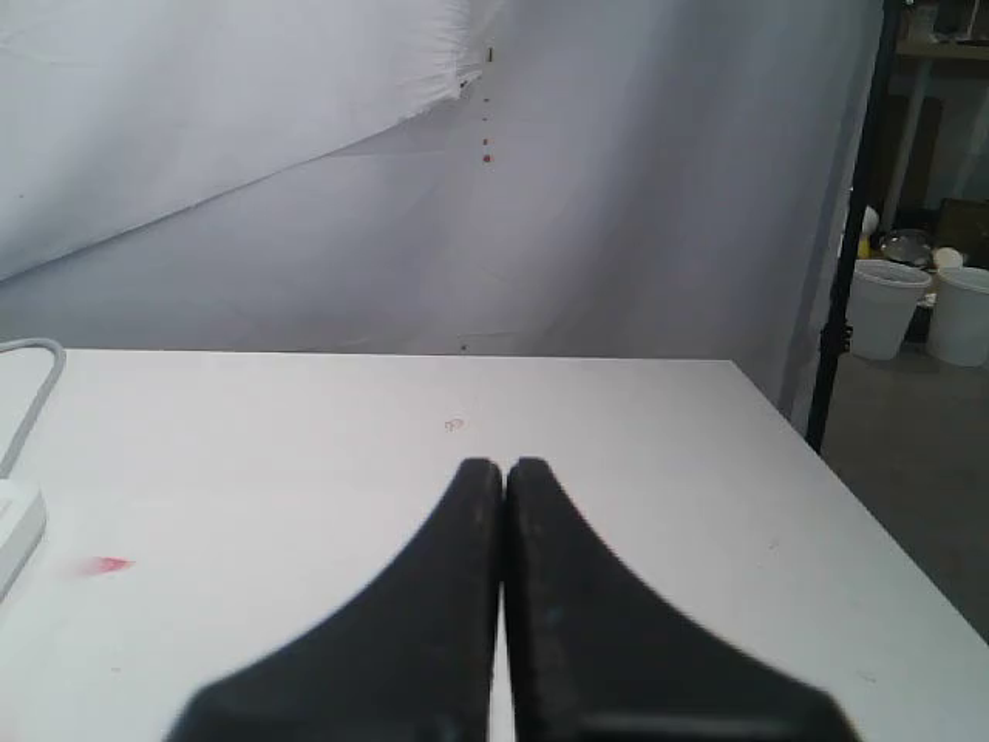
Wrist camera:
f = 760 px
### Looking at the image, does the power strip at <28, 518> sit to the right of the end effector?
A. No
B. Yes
A

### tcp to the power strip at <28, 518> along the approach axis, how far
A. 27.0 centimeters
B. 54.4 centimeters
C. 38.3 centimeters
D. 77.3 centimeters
A

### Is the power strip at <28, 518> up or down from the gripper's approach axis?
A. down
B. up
A

